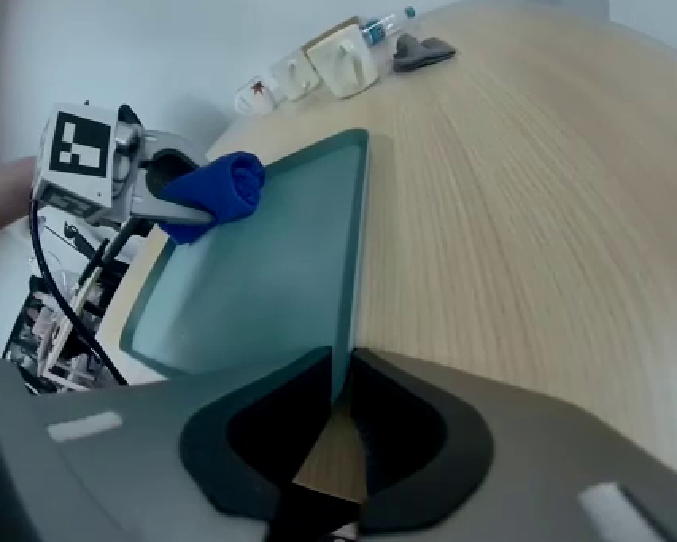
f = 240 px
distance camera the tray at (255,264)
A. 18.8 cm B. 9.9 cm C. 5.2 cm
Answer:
A.
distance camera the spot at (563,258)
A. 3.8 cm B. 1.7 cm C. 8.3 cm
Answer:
C.
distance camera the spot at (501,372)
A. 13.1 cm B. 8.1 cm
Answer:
B.
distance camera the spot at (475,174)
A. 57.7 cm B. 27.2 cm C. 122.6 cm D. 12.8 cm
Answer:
D.
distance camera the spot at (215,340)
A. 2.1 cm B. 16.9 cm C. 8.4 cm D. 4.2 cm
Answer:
B.
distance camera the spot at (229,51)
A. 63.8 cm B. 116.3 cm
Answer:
A.
